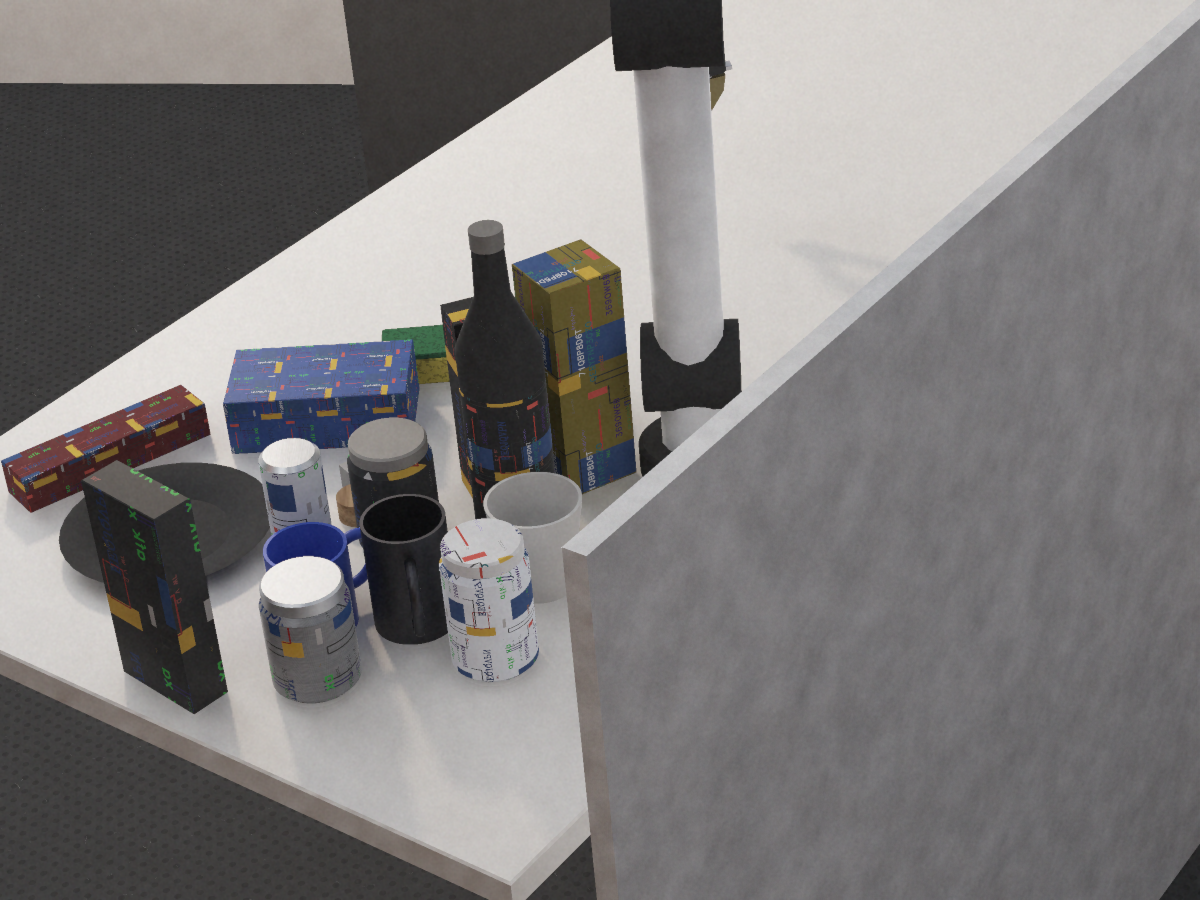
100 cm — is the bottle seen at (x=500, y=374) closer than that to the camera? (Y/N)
N
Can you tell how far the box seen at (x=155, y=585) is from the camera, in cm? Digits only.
204
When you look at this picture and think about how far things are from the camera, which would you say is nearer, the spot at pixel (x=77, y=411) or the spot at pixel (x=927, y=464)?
spot at pixel (x=927, y=464)
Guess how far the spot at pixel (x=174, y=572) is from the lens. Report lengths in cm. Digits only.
203
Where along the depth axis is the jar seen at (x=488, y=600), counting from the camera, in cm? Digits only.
205
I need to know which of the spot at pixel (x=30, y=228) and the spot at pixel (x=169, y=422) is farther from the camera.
spot at pixel (x=30, y=228)
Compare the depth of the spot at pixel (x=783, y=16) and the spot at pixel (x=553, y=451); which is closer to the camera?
spot at pixel (x=553, y=451)
